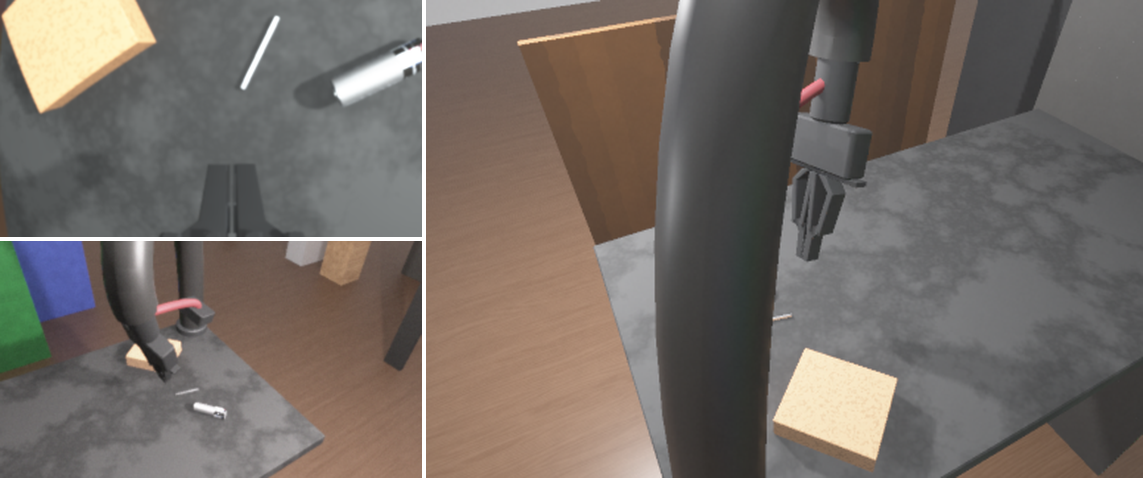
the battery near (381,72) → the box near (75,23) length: 21.2 centimetres
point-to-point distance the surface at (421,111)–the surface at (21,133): 36.1 centimetres
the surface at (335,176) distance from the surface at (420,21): 12.9 centimetres
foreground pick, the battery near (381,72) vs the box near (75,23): The battery
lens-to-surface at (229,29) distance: 21.3 centimetres
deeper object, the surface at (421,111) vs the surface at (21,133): The surface at (21,133)
